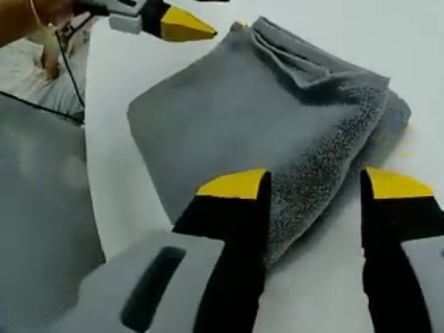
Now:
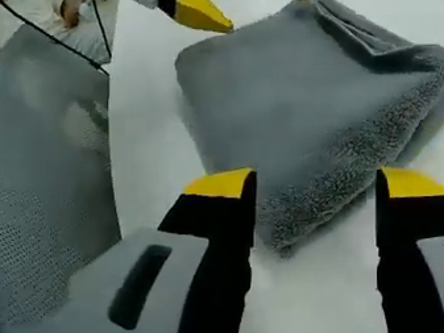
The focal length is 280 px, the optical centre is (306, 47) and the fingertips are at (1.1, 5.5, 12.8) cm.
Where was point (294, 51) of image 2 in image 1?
[234, 86]
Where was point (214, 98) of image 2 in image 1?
[167, 143]
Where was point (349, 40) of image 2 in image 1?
[280, 71]
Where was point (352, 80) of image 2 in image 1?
[285, 115]
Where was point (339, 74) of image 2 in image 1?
[275, 107]
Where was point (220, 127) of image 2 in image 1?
[176, 172]
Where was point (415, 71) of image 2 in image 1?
[341, 104]
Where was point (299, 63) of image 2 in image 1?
[240, 98]
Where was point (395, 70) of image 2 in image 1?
[323, 102]
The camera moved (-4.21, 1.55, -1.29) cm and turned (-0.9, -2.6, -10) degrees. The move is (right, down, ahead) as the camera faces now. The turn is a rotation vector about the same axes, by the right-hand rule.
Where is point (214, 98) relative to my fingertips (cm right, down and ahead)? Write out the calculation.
In image 1: (167, 143)
Lens distortion: too large to triangulate
Depth: about 20.2 cm
Right of the camera: about -7.0 cm
Down from the camera: about 3.9 cm
From the fingertips = (right, down, depth) - fingertips = (-7.0, 3.9, 20.2) - (1.1, 5.5, 12.8) = (-8.1, -1.6, 7.4) cm
If I closed now, would that point be between the fingertips? no
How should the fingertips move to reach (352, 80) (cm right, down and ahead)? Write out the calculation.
In image 1: (285, 115)
Lens distortion: small
Corrected for the turn = (285, 115) rotated by (0.9, 2.6, 10) degrees = (287, 107)
Shift in x = 287 - 352 = -65 px
Pixels from centre = 287 - 306 = -19 px
Depth = (focal length * move right - pixels from centre * move ahead) / shift = (280 * (-4.21) - (-19) * (-1.29)) / (-65) = (-1178.8 - 24.51) / (-65) = -1203.31 / (-65) = 18.5 cm
Right of the camera = (x - centre x) * depth / focal length = (352 - 306) * 18.5 / 280 = 3.0 cm
Down from the camera = (y - centre y) * depth / focal length = (80 - 47) * 18.5 / 280 = 2.2 cm
From the fingertips = (right, down, depth) - fingertips = (3.0, 2.2, 18.5) - (1.1, 5.5, 12.8) = (1.9, -3.3, 5.7) cm
If I closed now, would that point be between the fingertips? no
